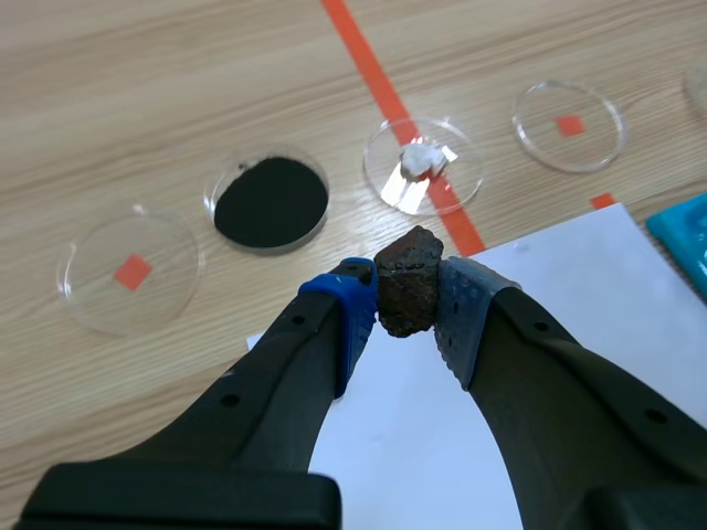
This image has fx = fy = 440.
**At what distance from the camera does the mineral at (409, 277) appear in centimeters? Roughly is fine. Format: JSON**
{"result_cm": 14}

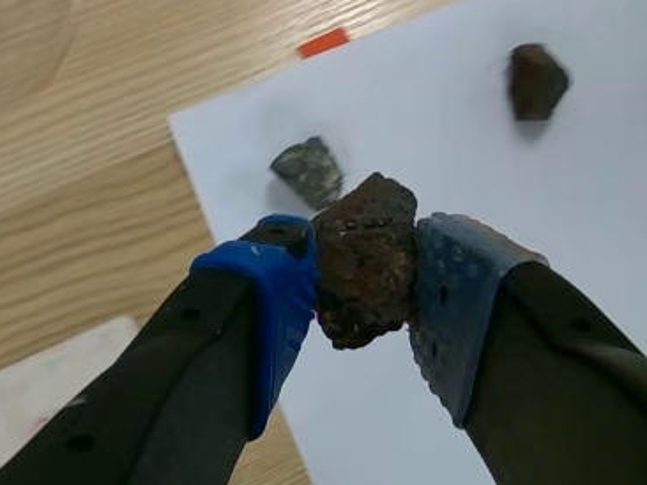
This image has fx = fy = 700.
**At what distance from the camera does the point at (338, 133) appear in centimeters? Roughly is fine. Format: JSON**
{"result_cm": 26}

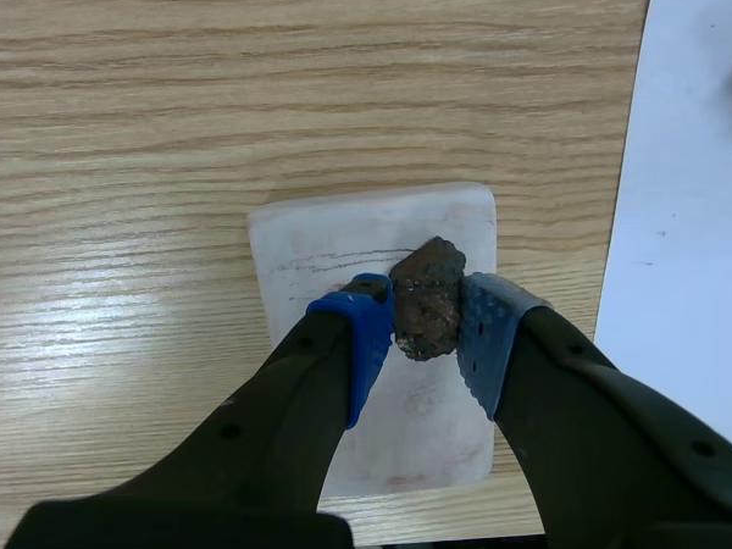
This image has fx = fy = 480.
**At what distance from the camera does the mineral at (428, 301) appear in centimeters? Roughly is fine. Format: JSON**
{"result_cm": 14}

